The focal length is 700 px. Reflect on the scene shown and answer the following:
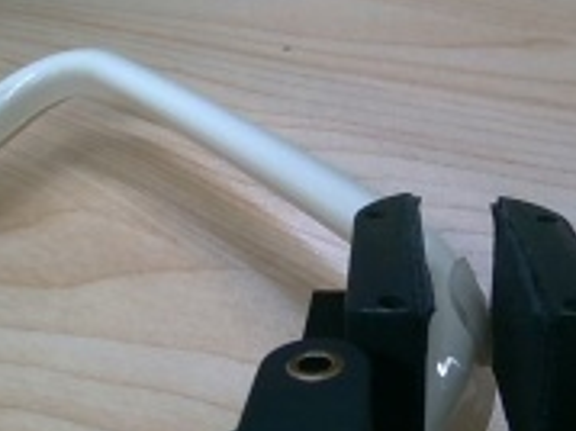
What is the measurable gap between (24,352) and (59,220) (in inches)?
1.52

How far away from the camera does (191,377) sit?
16.7cm

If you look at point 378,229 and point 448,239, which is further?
point 448,239

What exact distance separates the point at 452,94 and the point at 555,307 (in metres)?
0.127

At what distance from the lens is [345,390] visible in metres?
0.066

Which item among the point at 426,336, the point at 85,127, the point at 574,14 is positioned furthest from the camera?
the point at 85,127

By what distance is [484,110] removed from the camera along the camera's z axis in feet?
0.601

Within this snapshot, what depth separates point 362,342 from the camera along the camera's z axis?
7.4 cm

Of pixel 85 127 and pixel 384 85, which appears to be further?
pixel 85 127

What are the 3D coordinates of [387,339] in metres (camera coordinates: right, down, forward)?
(0.011, 0.013, 0.074)

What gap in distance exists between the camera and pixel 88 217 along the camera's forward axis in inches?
7.98

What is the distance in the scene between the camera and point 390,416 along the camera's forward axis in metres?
0.075

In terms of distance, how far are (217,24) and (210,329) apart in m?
0.108

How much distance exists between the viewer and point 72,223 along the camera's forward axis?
203mm

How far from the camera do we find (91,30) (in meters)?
0.248

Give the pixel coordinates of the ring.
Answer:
[37,98]

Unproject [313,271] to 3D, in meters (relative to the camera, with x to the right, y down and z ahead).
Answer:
(0.007, 0.014, 0.172)

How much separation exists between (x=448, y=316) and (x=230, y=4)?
16.5 cm
